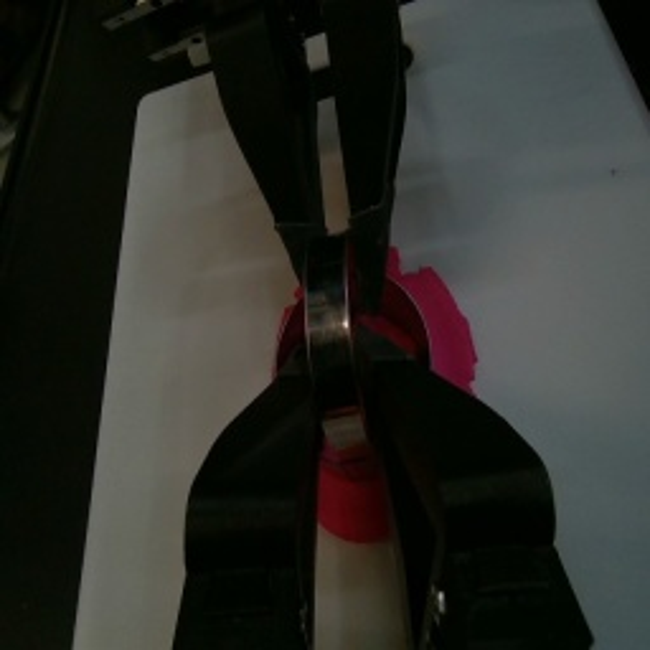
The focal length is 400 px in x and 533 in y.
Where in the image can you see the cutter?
(338,293)

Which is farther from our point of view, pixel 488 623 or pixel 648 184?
pixel 648 184

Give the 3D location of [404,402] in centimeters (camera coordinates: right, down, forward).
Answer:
(2.1, 1.5, 10.1)

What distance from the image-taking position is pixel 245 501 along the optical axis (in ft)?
0.234

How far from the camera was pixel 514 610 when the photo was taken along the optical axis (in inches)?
2.51

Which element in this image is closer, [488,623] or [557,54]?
[488,623]

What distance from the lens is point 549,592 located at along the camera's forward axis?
2.58 inches

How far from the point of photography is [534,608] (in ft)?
0.210

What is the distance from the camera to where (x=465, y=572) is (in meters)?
0.069

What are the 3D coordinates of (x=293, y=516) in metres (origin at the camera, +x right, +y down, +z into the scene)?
(-0.005, 0.026, 0.071)

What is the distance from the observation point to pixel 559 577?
67 mm

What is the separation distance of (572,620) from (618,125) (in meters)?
0.184

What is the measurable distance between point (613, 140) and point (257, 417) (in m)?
0.187

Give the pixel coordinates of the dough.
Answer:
(437,318)

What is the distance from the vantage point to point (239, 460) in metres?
0.080

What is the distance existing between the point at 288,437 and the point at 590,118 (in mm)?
188

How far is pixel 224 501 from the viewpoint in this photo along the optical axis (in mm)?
71

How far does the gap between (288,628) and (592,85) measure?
0.221 m
